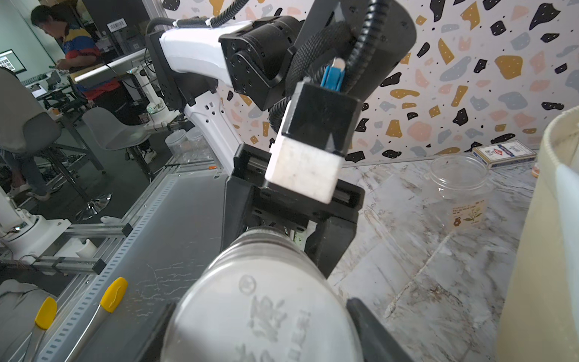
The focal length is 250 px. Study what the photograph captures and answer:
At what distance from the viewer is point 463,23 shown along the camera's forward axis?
22.24 inches

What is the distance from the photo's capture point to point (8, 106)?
170.9 cm

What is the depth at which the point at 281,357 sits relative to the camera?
2.86 inches

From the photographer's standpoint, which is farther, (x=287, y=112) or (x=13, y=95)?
(x=13, y=95)

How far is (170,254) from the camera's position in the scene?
0.61 metres

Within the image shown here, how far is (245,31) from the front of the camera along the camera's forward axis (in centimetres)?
26.5

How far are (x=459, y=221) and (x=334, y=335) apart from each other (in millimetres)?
499

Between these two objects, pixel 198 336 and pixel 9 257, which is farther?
pixel 9 257

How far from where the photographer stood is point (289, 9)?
0.58 m

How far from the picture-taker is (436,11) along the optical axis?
0.56 metres

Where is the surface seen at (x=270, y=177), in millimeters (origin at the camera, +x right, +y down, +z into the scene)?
(-9, -2, 114)

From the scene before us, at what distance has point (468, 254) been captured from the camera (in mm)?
473

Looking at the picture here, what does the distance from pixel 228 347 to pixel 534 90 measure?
32.32 inches

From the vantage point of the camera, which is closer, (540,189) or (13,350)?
(540,189)

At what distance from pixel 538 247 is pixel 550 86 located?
0.58 metres

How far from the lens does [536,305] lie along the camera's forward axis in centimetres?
24.4

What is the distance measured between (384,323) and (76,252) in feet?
2.68

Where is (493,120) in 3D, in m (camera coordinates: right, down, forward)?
(0.493, -0.141, 0.672)

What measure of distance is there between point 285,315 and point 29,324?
845 millimetres

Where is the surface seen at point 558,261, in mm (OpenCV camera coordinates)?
(188, 52, 203)

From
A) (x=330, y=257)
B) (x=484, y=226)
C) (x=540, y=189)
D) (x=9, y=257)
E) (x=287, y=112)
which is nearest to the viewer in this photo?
(x=287, y=112)

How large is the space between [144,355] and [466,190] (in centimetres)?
50.9

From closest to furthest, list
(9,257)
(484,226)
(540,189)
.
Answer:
1. (540,189)
2. (484,226)
3. (9,257)
